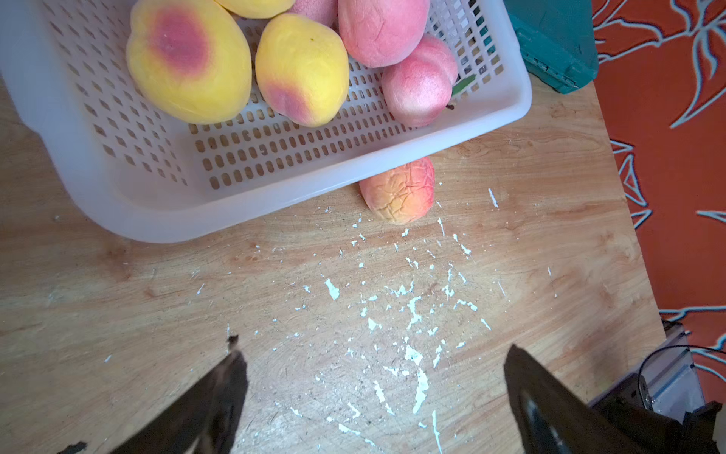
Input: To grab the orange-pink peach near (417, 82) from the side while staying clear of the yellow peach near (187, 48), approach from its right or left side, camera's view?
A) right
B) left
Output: A
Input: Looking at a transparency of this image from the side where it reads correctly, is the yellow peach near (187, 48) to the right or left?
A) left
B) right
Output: A
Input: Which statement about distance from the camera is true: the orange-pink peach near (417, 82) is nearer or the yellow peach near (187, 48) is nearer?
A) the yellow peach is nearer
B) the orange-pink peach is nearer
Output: A
